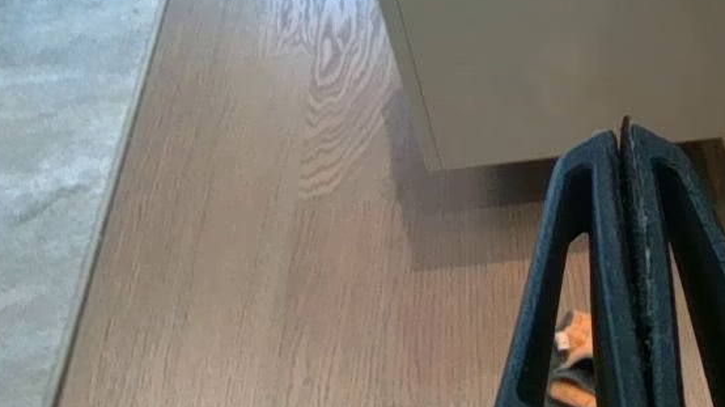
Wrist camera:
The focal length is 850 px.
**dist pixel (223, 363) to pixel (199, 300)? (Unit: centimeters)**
My estimate is 10.2 cm.

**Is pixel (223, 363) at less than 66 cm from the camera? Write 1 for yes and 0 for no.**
0

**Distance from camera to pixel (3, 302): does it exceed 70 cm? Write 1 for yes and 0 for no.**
1

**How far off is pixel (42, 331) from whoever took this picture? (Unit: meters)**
Approximately 1.163 m.

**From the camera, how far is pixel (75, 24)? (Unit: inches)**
It's about 60.6 in away.

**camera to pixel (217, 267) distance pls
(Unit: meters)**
Looks like 1.161 m.

